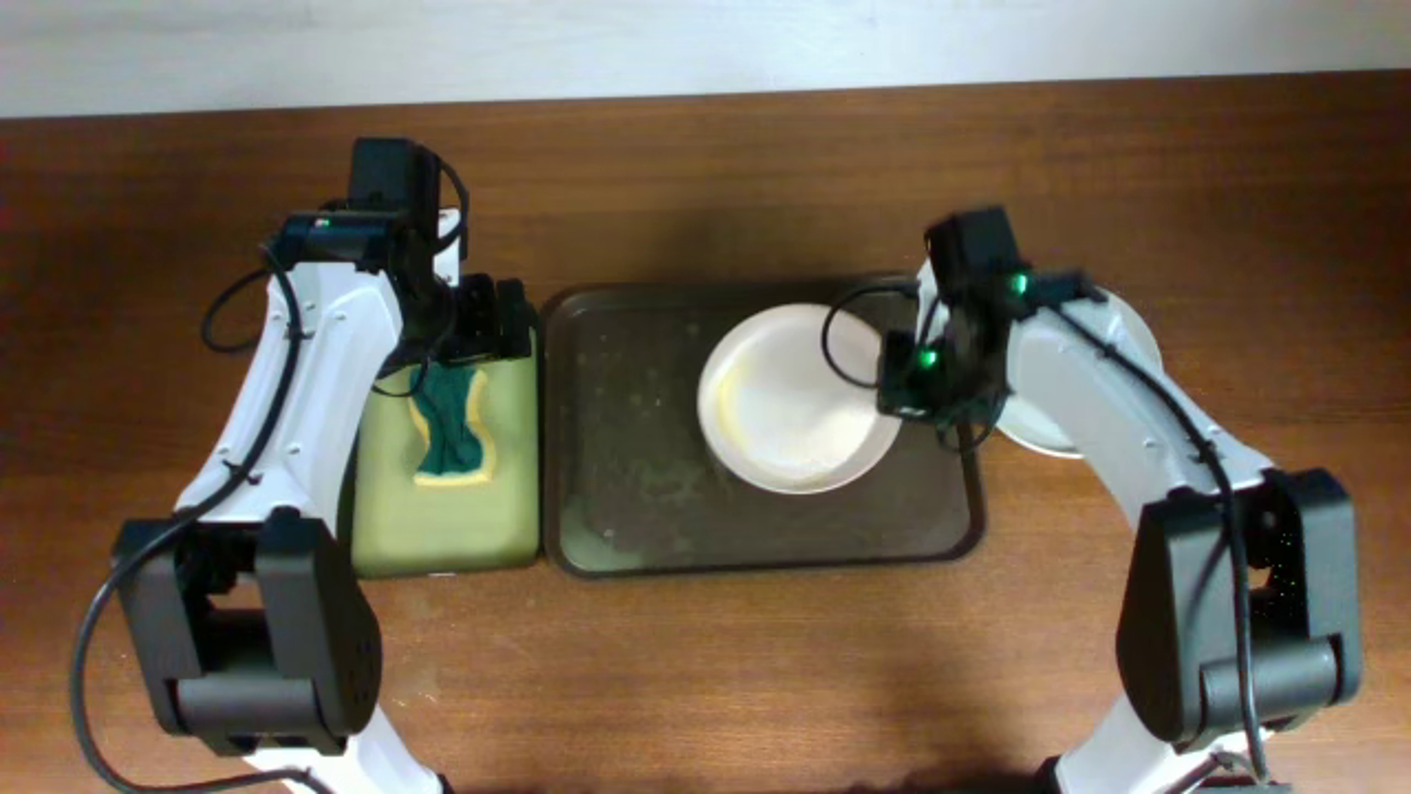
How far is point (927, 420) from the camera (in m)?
0.82
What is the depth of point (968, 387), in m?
0.75
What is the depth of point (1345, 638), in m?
0.47
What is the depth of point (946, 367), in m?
0.77
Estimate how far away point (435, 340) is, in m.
0.74
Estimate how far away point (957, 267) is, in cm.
72.8
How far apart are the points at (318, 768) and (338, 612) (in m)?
0.12
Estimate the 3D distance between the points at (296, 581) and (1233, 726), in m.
0.44
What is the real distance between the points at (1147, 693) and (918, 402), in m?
0.34
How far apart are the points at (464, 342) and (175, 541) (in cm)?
34.0
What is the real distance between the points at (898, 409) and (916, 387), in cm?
2.3
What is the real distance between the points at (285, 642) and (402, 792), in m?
0.22
